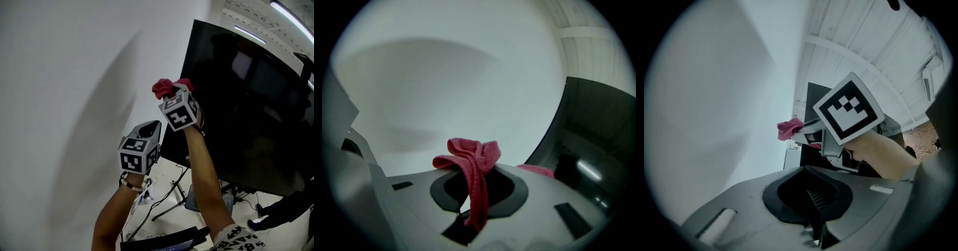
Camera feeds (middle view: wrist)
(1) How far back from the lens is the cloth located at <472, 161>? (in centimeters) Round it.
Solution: 8 cm
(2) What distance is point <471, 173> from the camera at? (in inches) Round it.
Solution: 3 in
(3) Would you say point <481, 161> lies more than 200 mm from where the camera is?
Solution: no
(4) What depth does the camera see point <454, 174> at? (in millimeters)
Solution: 65 mm
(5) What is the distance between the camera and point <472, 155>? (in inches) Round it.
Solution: 4 in
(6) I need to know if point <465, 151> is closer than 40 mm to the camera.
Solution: no
